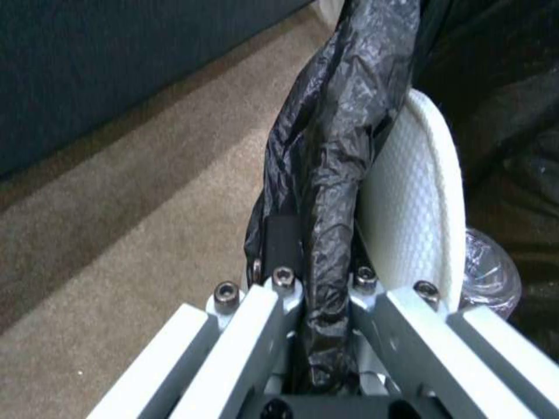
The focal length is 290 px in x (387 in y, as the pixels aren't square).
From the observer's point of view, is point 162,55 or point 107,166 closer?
point 162,55

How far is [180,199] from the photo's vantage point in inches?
18.81

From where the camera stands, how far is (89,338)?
0.37 meters

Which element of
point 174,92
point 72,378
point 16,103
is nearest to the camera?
point 16,103

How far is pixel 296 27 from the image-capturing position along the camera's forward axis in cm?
75.5

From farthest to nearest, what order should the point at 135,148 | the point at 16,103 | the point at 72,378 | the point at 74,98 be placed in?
the point at 135,148
the point at 72,378
the point at 74,98
the point at 16,103

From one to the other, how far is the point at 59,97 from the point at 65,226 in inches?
9.48

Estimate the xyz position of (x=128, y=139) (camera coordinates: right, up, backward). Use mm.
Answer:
(-261, 89, -496)

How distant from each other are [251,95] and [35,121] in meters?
0.43

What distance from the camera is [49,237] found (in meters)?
0.40

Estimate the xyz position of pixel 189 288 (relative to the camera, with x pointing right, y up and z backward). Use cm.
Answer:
(-13.2, -8.9, -42.3)

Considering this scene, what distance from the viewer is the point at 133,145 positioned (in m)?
0.49

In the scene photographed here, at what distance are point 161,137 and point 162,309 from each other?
239mm

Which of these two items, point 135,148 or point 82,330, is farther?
point 135,148

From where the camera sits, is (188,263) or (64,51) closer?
(64,51)

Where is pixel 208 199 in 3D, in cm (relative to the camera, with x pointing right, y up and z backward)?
(-12.0, 1.1, -49.2)

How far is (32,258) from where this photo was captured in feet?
1.26

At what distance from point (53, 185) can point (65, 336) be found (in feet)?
0.59

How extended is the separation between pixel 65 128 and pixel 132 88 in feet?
0.21

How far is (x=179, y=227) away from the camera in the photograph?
0.46 m

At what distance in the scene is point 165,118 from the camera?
1.757ft

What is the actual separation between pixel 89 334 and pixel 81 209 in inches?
5.70

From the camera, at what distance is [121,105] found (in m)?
0.28
